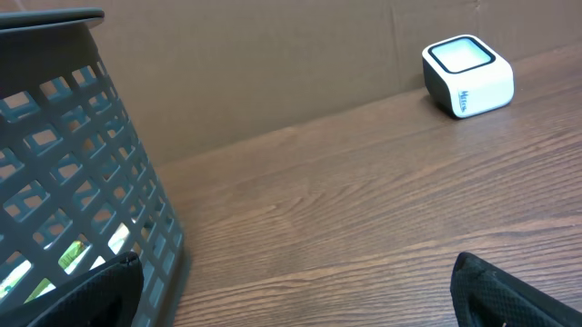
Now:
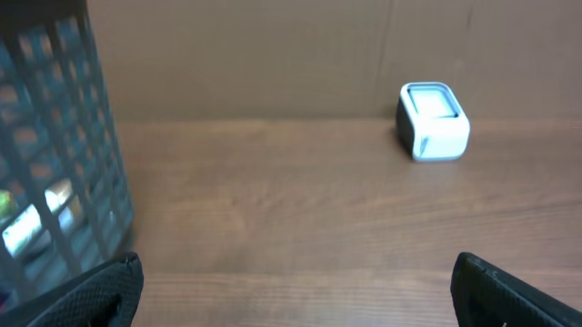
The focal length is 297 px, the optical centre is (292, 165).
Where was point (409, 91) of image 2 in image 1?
[431, 52]
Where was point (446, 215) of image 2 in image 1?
[508, 165]
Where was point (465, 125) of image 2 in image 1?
[505, 67]
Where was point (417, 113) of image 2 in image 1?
[447, 71]
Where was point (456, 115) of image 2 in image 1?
[492, 60]
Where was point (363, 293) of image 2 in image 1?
[430, 266]
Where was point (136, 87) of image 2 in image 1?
[172, 128]
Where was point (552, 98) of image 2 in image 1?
out of view
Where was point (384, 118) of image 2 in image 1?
[414, 89]
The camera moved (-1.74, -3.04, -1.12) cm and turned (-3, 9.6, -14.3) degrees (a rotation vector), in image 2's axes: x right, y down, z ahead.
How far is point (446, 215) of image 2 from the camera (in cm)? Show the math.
Same point in image 1: (508, 165)
Lens distortion: small
With the camera's turn undone = (508, 165) rotated by (3, -9.6, 14.3) degrees = (436, 193)
Disparity in y = 193 - 215 = -22 px
Pixels from centre = 193 - 165 = 28 px
Depth = (focal length × move down - pixels from centre × move ahead) / disparity = (297 × (-3.04) - 28 × (-1.12)) / (-22) = (-902.88 - (-31.36)) / (-22) = -871.52 / (-22) = 39.6 cm
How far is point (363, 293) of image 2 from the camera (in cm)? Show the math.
Same point in image 1: (430, 266)
Lens distortion: small
With the camera's turn undone = (430, 266) rotated by (3, -9.6, 14.3) degrees = (347, 267)
Disparity in y = 267 - 293 = -26 px
Pixels from centre = 267 - 165 = 102 px
Depth = (focal length × move down - pixels from centre × move ahead) / disparity = (297 × (-3.04) - 102 × (-1.12)) / (-26) = (-902.88 - (-114.24)) / (-26) = -788.64 / (-26) = 30.3 cm
